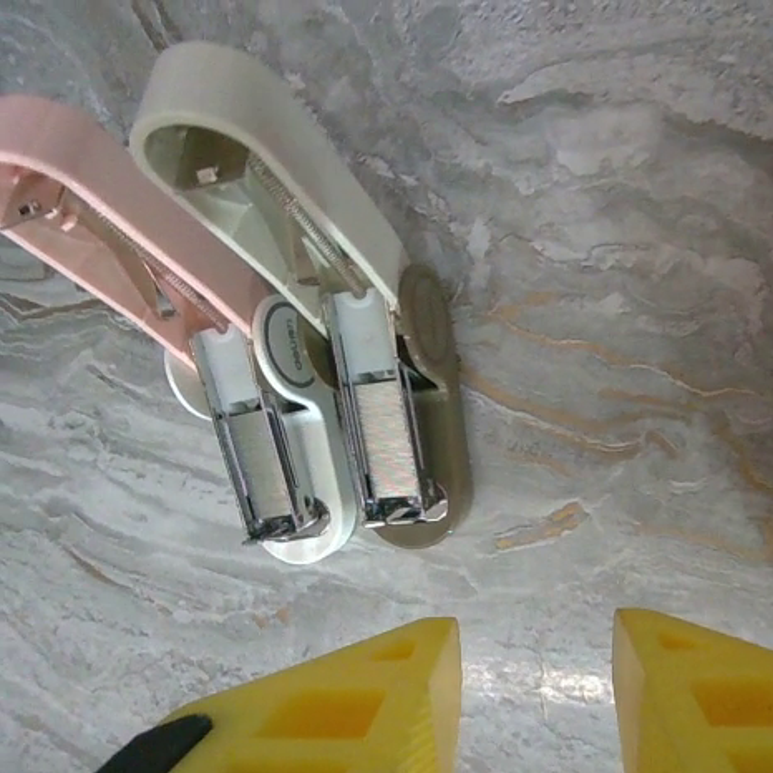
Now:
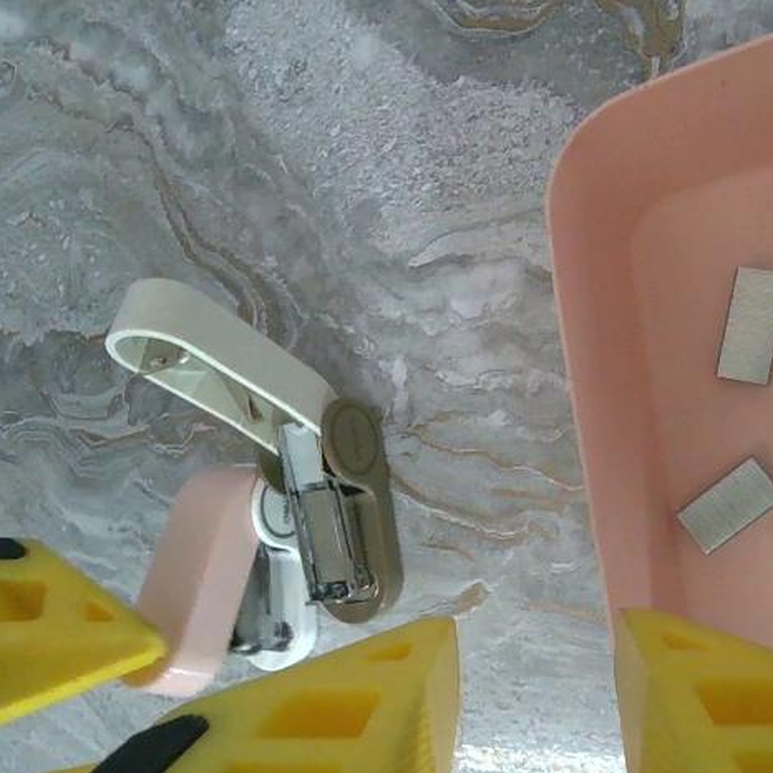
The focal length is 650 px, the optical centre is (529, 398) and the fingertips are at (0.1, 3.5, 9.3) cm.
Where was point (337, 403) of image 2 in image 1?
[414, 270]
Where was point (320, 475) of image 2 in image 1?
[387, 361]
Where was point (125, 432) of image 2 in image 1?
[71, 299]
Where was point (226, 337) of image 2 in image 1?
[300, 150]
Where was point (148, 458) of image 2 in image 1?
[107, 336]
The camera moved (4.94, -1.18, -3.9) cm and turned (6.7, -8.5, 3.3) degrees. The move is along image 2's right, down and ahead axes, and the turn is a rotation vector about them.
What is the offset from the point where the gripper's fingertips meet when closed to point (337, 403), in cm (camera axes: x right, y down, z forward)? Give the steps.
In image 1: (414, 270)
Lens distortion: small
With the camera's turn undone = (414, 270) rotated by (-6.7, 8.5, -3.3) degrees = (508, 353)
Parallax in x = 508 − 337 = 171 px
Pixels from centre = 508 − 529 = -21 px
Depth = (focal length × move right − pixels from centre × move ahead) ÷ parallax = (650 × 4.94 − (-21) × (-3.9)) ÷ 171 = (3211 − 81.9) ÷ 171 = 3129.1 ÷ 171 = 18.3 cm
Right of the camera = (x − centre x) × depth ÷ focal length = (337 − 529) × 18.3 ÷ 650 = -5.4 cm
Down from the camera = (y − centre y) × depth ÷ focal length = (403 − 398) × 18.3 ÷ 650 = 0.1 cm
From the fingertips = (right, down, depth) − fingertips = (-5.4, 0.1, 18.3) − (0.1, 3.5, 9.3) = (-5.5, -3.4, 9.0) cm
Would the fingertips close on that exact spot? no
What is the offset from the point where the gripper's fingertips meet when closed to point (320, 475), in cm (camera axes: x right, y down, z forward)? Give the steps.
In image 1: (387, 361)
Lens distortion: small
With the camera's turn undone = (387, 361) rotated by (-6.7, 8.5, -3.3) degrees = (486, 443)
Parallax in x = 486 − 320 = 166 px
Pixels from centre = 486 − 529 = -43 px
Depth = (focal length × move right − pixels from centre × move ahead) ÷ parallax = (650 × 4.94 − (-43) × (-3.9)) ÷ 166 = (3211 − 167.7) ÷ 166 = 3043.3 ÷ 166 = 18.3 cm
Right of the camera = (x − centre x) × depth ÷ focal length = (320 − 529) × 18.3 ÷ 650 = -5.9 cm
Down from the camera = (y − centre y) × depth ÷ focal length = (475 − 398) × 18.3 ÷ 650 = 2.2 cm
From the fingertips = (right, down, depth) − fingertips = (-5.9, 2.2, 18.3) − (0.1, 3.5, 9.3) = (-6.0, -1.3, 9.0) cm
Would the fingertips close on that exact spot? no
